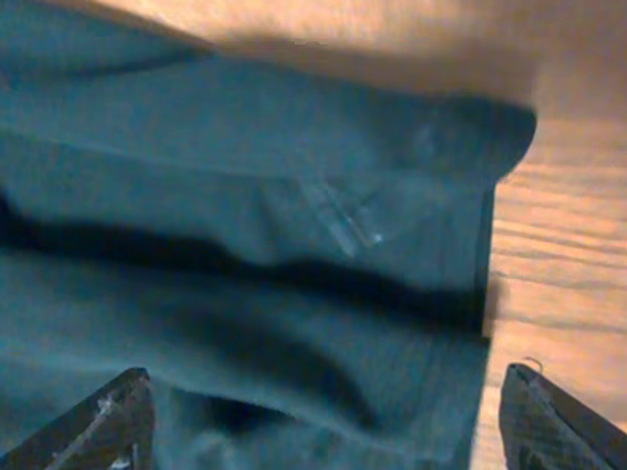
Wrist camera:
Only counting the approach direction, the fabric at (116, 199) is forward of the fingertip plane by 145 millimetres.
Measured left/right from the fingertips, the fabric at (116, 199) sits 95 millimetres to the left.
